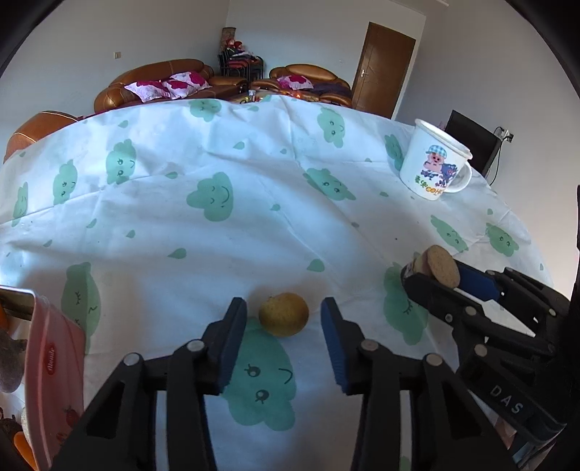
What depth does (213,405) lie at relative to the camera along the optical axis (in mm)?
89

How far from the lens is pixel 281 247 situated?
0.541 ft

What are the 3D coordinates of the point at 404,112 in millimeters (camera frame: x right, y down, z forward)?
(2131, -2408, 2954)

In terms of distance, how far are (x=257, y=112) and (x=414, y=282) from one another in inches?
9.85

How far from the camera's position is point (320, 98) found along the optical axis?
2.52 metres

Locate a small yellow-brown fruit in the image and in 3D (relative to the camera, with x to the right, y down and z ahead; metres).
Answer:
[284, 314], at (0.000, 0.034, 0.110)

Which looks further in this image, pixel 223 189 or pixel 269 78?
pixel 269 78

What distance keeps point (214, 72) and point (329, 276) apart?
3.94 metres

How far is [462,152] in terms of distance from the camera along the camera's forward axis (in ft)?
0.64

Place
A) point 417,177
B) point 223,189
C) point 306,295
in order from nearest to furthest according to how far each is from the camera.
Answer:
point 306,295, point 223,189, point 417,177

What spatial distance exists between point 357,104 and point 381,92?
53.2 centimetres

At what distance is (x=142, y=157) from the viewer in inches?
7.94

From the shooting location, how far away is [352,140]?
0.29 meters

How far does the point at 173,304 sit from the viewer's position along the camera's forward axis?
4.75 inches

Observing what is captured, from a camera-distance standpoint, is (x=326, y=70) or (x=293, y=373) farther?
(x=326, y=70)

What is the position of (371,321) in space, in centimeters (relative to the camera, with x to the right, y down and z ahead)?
(5.8, 4.9, 13.4)

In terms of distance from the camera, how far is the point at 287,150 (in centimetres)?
26.0

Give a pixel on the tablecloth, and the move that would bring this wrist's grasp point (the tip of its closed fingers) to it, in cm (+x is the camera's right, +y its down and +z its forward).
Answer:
(216,254), offset (-4.7, -3.0, 2.1)

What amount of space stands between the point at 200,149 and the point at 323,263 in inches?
7.58
